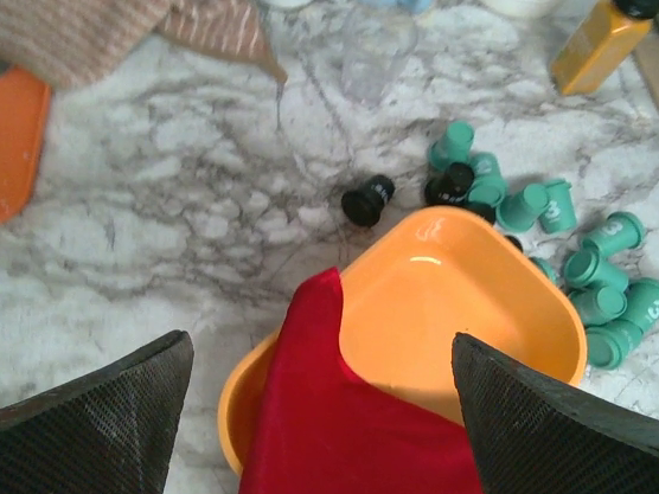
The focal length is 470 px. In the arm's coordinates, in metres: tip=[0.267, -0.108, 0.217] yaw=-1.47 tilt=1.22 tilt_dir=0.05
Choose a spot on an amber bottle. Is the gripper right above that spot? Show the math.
Amber bottle: at (615, 24)
Going straight down, the gripper lands at: (286, 392)
Error right in the image ≈ 0.276 m
Error up in the image ≈ 0.311 m
Image right, in the arm's axes = (cos(yaw), sin(yaw)) = (cos(-1.47), sin(-1.47)) = (0.101, -0.995)
Image up, in the arm's axes = (-sin(yaw), cos(yaw)) = (0.995, 0.101)
Move = error right × image right + error up × image up = 0.276 × (0.101, -0.995) + 0.311 × (0.995, 0.101) = (0.337, -0.243) m
New position = tip + move = (0.267, -0.108) + (0.337, -0.243) = (0.604, -0.351) m
Length of the move = √(0.337² + (-0.243)²) = 0.415 m
Lined up (within 0.02 m)? 0.415 ≥ 0.02, so no
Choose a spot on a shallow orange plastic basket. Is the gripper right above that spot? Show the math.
Shallow orange plastic basket: at (441, 277)
Going straight down, the gripper lands at: (286, 392)
Error right in the image ≈ 0.131 m
Error up in the image ≈ 0.103 m
Image right, in the arm's axes = (cos(yaw), sin(yaw)) = (cos(-1.47), sin(-1.47)) = (0.101, -0.995)
Image up, in the arm's axes = (-sin(yaw), cos(yaw)) = (0.995, 0.101)
Move = error right × image right + error up × image up = 0.131 × (0.101, -0.995) + 0.103 × (0.995, 0.101) = (0.116, -0.120) m
New position = tip + move = (0.267, -0.108) + (0.116, -0.120) = (0.383, -0.228) m
Length of the move = √(0.116² + (-0.120)²) = 0.167 m
Lined up (within 0.02 m)? 0.167 ≥ 0.02, so no
